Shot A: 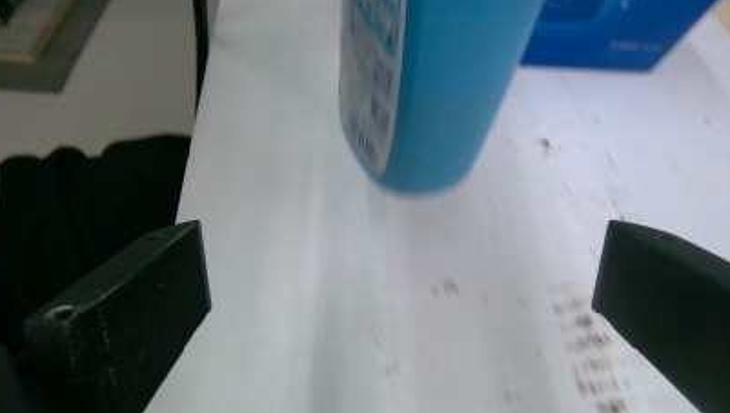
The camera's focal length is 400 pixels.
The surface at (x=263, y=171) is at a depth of 26.1 centimeters.
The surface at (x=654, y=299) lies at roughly 7.8 centimeters from the camera.
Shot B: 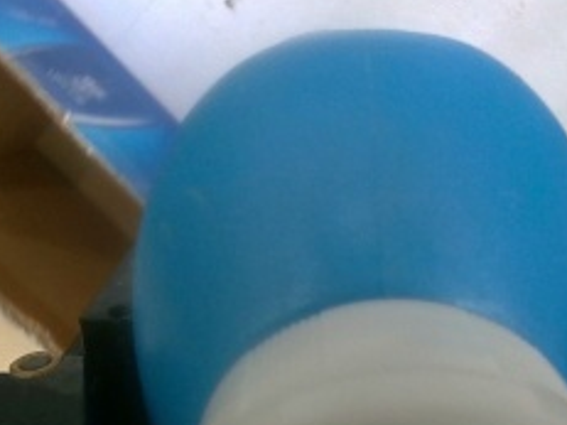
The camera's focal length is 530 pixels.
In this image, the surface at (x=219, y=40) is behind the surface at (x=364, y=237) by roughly 30.6 centimeters.
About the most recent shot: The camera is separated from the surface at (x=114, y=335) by 9.3 centimeters.
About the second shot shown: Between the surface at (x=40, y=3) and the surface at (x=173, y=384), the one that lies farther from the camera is the surface at (x=40, y=3).
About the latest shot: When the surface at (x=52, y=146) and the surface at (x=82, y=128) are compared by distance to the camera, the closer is the surface at (x=82, y=128).
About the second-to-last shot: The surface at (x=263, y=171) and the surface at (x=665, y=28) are 33.2 centimeters apart.
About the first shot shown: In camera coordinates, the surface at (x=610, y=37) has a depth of 31.9 centimeters.
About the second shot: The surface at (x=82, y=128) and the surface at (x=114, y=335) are 17.3 centimeters apart.
